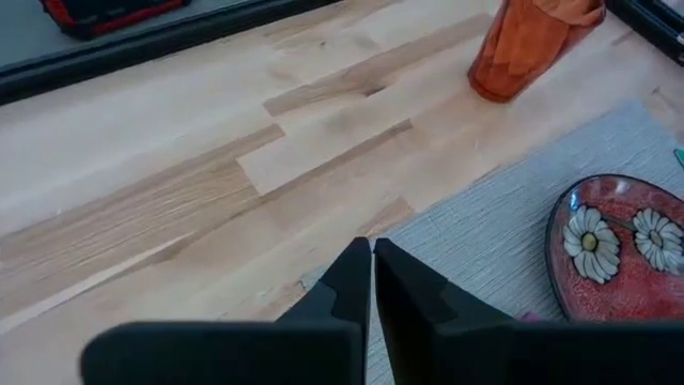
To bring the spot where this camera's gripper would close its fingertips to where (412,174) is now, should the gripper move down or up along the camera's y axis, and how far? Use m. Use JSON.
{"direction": "up", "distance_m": 0.039}

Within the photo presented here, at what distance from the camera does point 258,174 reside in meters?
0.31

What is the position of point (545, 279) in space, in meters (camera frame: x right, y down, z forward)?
(0.184, 0.077, 0.315)

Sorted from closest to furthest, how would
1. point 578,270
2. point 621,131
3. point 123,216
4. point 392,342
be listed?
point 392,342 < point 123,216 < point 578,270 < point 621,131

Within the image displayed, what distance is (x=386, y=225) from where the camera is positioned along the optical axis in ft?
1.02

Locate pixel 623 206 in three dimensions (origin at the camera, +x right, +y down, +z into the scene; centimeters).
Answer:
(28.5, 1.2, 35.1)

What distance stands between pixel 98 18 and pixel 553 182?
5.131 ft

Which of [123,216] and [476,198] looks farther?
[476,198]

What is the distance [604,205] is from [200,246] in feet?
1.27

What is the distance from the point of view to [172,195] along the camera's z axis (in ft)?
0.94

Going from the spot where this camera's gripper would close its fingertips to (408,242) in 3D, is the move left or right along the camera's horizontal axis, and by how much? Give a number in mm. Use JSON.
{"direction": "right", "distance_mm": 46}

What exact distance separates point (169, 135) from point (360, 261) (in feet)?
0.94

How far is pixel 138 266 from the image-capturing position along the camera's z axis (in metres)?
0.26

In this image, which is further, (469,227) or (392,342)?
(469,227)

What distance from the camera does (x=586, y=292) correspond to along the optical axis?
30.3 cm

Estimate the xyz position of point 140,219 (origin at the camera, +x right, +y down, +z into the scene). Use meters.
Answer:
(-0.162, 0.019, 0.272)

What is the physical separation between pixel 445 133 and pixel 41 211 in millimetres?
366

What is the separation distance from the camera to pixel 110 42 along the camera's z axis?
32.3 centimetres

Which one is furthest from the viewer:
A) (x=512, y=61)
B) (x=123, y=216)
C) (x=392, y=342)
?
(x=512, y=61)

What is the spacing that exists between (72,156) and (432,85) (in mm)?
361

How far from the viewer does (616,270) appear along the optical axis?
1.048ft

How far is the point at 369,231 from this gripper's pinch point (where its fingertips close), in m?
0.20

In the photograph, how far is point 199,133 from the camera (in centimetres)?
31.6

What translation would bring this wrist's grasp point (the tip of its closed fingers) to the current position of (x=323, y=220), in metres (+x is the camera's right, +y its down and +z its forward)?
(-0.029, 0.003, 0.191)

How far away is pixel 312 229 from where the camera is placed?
0.29 m

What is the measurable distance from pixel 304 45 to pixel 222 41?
8.8cm

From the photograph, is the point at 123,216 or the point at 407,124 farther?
the point at 407,124
